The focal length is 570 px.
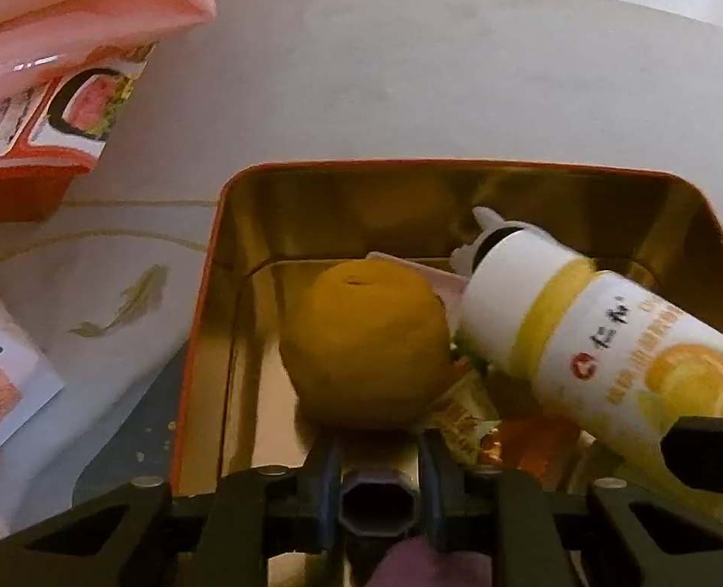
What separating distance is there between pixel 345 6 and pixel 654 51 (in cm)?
25.0

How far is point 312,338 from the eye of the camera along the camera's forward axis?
0.162 m

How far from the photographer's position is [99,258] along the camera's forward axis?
0.826ft

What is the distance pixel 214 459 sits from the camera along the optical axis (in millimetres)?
161

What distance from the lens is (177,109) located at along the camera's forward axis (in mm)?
322

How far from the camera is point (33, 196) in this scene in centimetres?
25.4

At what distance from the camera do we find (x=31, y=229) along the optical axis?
264 mm

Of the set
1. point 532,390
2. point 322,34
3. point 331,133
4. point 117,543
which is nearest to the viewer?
point 117,543

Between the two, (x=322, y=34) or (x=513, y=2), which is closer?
(x=322, y=34)

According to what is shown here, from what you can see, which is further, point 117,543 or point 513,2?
point 513,2

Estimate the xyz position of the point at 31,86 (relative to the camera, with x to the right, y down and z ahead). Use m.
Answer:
(-0.116, -0.073, 0.165)

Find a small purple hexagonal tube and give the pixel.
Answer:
[378, 504]

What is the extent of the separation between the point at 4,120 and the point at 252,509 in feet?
0.524

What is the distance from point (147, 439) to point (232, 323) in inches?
2.28

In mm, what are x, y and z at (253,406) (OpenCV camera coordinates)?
(-39, 40, 198)

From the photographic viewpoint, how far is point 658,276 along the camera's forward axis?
22.1 centimetres

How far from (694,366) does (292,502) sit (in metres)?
0.101

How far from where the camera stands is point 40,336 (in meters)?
0.225
